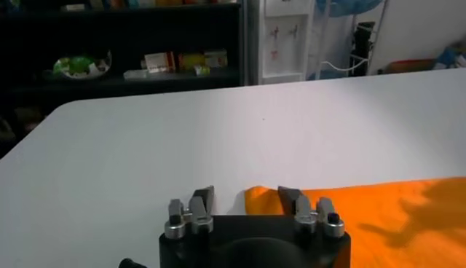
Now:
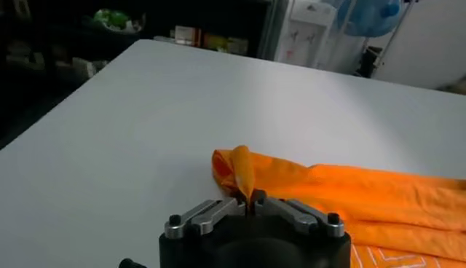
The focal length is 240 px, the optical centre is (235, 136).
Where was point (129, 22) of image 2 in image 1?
[92, 65]
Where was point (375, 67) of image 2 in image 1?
[372, 43]
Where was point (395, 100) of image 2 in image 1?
[446, 100]
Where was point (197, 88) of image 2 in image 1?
[134, 180]
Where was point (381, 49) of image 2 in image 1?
[373, 23]
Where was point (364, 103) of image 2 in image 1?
[407, 123]
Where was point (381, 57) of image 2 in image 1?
[376, 33]
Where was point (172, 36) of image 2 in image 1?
[144, 67]
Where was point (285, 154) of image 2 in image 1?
out of view
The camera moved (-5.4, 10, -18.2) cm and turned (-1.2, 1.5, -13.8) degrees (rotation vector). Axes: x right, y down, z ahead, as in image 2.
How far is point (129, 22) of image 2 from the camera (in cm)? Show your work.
Same point in image 1: (92, 65)
Lens distortion: small
Corrected for the turn = (92, 65) rotated by (1.2, -1.5, 13.8) degrees = (105, 25)
Parallax in x = 105 - 129 = -24 px
Pixels from centre = 105 - 235 = -130 px
Depth = (focal length · move right - pixels from centre · move ahead) / parallax = (240 · (-5.4) - (-130) · (-18.2)) / (-24) = (-1296 - 2366) / (-24) = -3662 / (-24) = 152.6 cm
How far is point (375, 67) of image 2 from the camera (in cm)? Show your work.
Same point in image 1: (372, 43)
Lens distortion: small
Corrected for the turn = (372, 43) rotated by (1.2, -1.5, 13.8) degrees = (383, 73)
Parallax in x = 383 - 375 = 8 px, too small to triangulate
Depth by eye ≈ 166.7 cm
